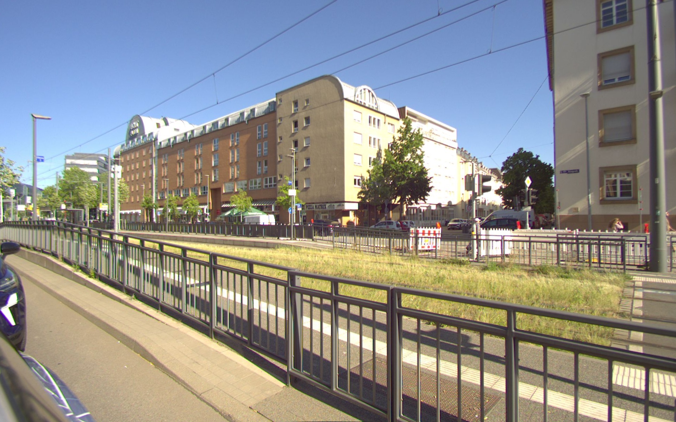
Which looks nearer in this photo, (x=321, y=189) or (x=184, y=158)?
(x=321, y=189)

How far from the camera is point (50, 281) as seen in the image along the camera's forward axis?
7.66m

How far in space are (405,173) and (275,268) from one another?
3397 centimetres

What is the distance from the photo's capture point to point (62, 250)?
28.9 feet

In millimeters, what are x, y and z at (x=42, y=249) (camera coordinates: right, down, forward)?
(-8673, 1140, 10493)

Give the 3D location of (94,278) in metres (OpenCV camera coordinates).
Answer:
(-4.71, 1.32, 6.95)

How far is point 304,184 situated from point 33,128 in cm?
3587

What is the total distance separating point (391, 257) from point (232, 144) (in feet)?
176

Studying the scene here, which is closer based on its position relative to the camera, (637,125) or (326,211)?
(637,125)

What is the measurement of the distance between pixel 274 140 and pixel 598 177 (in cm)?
4175

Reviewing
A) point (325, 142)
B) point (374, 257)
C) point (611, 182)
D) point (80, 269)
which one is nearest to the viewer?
point (80, 269)

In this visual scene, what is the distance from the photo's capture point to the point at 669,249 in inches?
371

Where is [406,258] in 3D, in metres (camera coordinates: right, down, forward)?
(2.57, 1.65, 12.22)

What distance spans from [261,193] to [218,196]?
14.9 m

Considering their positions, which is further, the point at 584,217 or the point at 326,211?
the point at 326,211

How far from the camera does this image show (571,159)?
67.8 feet

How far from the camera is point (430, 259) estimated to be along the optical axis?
493 inches

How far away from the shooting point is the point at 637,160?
18676 millimetres

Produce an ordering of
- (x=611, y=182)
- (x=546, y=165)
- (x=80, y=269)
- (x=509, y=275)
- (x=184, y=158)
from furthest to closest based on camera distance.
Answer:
(x=184, y=158) > (x=546, y=165) > (x=611, y=182) > (x=509, y=275) > (x=80, y=269)

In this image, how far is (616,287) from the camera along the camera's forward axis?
713cm

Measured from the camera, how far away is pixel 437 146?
65.2 meters

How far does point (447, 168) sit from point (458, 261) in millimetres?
60277

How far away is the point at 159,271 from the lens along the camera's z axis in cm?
785
